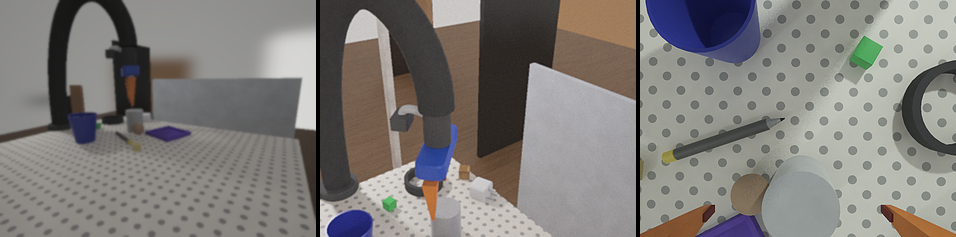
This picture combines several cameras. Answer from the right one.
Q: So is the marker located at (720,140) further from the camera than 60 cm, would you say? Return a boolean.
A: false
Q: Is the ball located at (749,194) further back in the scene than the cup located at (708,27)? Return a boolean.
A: false
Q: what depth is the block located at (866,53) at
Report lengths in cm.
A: Approximately 22.4 cm.
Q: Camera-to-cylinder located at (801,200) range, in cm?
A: About 17.3 cm.
